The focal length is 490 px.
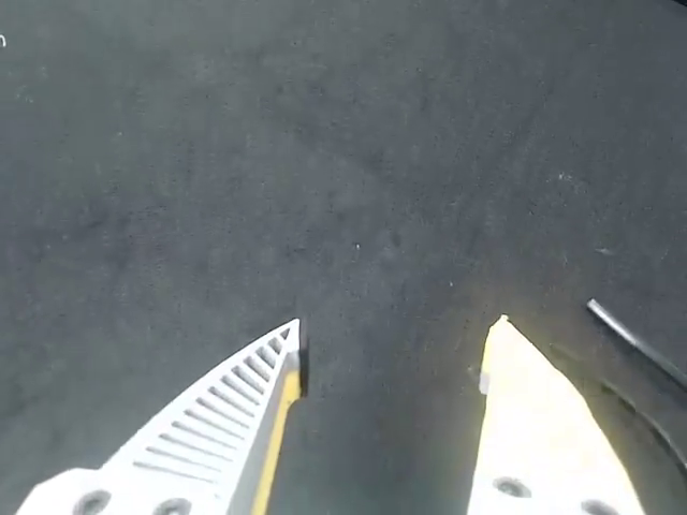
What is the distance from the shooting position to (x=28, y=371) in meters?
0.182

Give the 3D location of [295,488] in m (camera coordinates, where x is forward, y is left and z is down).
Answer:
(0.174, 0.013, 0.084)

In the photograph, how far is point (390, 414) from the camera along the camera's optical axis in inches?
7.45

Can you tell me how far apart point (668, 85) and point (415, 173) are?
0.188 m

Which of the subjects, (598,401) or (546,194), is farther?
(546,194)

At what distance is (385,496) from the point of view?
17.6 cm

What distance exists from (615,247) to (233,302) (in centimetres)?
18.4

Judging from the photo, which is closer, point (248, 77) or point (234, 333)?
point (234, 333)

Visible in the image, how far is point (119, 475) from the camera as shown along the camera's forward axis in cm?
7.4

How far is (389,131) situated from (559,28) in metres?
0.154

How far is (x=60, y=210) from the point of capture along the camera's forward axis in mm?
214

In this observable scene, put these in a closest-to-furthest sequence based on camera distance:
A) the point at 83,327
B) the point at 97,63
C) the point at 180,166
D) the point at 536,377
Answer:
the point at 536,377
the point at 83,327
the point at 180,166
the point at 97,63

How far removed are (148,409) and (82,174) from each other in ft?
0.370

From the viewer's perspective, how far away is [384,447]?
183 millimetres

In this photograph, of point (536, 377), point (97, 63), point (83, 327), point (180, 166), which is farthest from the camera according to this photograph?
point (97, 63)

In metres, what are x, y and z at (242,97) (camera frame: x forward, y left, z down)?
(0.255, 0.047, -0.080)

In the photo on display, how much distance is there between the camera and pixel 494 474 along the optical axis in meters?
0.074

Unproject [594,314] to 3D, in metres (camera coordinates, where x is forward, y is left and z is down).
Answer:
(0.220, -0.118, 0.029)

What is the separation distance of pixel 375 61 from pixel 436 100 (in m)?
0.042

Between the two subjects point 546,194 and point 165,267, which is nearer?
point 165,267

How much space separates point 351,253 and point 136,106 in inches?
5.19

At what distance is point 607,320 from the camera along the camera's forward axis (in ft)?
0.715

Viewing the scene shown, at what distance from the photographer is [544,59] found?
299 mm
